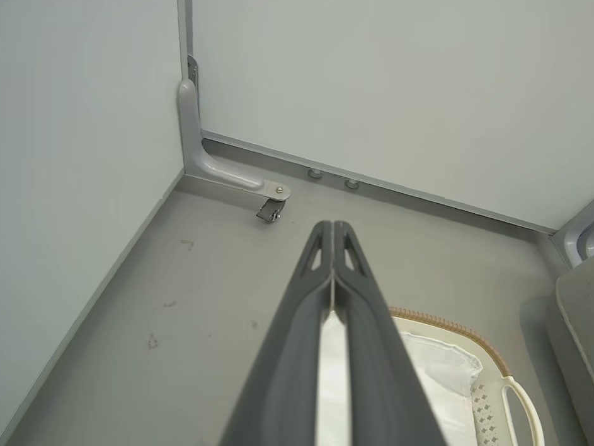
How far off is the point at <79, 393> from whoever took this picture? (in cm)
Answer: 42.0 centimetres
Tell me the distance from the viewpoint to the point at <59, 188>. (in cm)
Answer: 30.9 centimetres
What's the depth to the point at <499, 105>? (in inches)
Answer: 21.4 inches
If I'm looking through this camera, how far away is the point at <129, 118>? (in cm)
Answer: 38.8 centimetres
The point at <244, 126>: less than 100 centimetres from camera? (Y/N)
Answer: Y
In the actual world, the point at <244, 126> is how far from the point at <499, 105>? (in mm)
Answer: 510 millimetres
